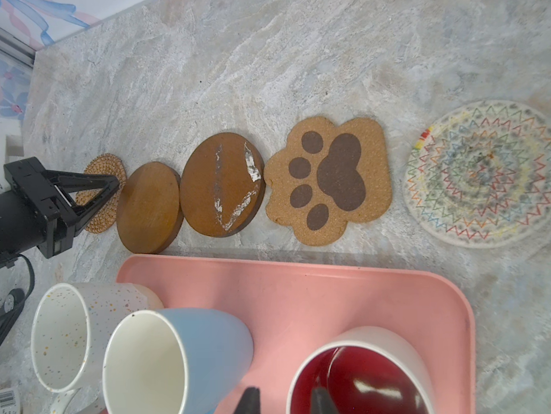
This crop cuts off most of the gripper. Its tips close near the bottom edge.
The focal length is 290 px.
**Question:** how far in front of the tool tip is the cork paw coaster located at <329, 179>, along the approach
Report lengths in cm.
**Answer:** 20.9

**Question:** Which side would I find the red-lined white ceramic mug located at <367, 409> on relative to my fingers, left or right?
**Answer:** right

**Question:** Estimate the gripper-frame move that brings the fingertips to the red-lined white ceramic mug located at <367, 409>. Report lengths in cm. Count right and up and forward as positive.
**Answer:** (6.1, -12.6, 8.6)

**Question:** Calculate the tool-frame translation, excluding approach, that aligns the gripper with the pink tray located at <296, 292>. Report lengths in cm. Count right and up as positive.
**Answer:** (0.5, -7.7)

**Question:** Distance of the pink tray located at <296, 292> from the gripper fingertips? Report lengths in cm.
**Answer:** 17.9

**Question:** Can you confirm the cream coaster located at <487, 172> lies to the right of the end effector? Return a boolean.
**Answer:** true

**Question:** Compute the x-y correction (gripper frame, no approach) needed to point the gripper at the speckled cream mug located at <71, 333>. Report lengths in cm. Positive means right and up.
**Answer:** (-23.1, -13.3)

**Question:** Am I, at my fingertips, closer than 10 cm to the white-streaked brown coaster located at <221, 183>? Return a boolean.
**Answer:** false

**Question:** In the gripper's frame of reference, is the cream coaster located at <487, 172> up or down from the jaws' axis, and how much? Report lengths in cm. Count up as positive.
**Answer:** 3.1

